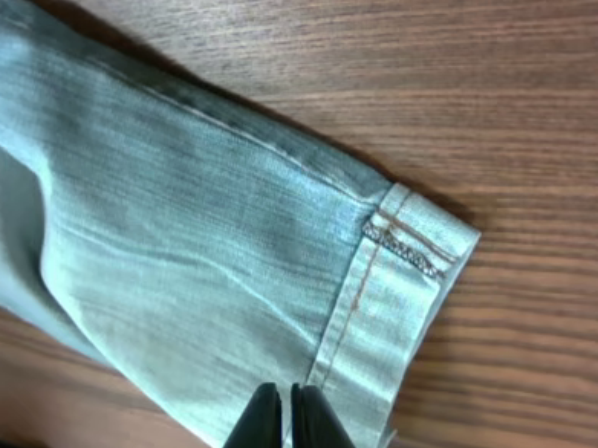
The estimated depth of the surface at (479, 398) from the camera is 0.199 m.
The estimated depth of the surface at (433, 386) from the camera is 0.207 m.
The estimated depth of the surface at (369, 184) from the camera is 0.172 m.
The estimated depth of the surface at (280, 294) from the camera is 0.185 m.
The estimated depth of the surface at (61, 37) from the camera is 0.195 m.
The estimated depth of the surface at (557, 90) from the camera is 0.147 m.
